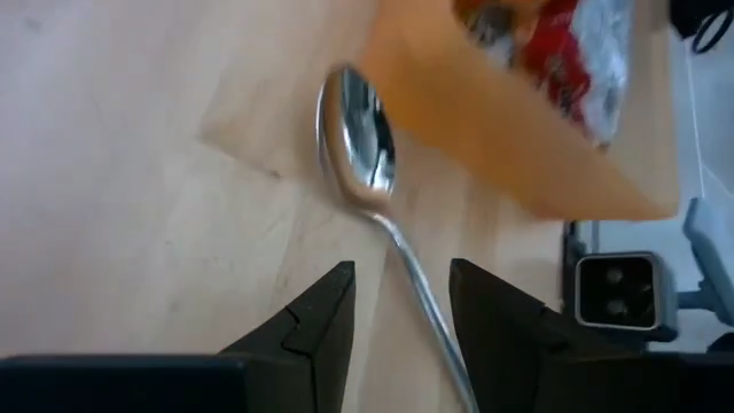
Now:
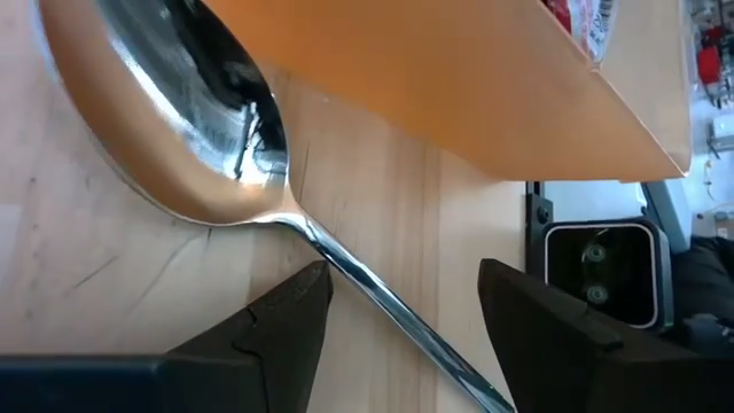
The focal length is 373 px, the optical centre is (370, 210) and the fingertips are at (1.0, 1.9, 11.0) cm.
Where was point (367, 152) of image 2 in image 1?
[452, 190]
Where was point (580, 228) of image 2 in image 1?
[602, 258]
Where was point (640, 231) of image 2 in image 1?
[645, 260]
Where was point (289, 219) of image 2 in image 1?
[386, 223]
